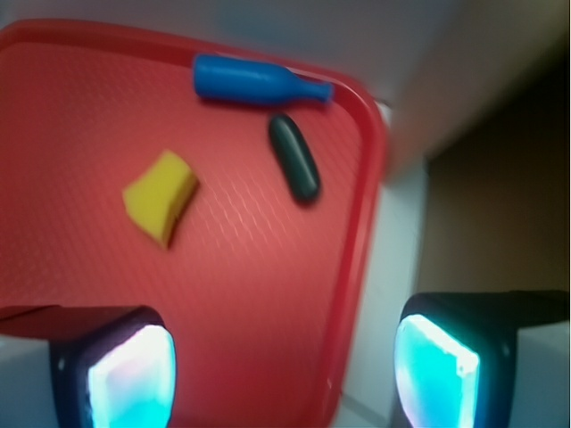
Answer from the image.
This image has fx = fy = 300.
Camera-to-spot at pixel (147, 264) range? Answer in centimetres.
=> 24.3 cm
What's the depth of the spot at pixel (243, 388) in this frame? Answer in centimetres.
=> 23.0 cm
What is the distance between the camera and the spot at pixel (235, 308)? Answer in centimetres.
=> 24.1 cm
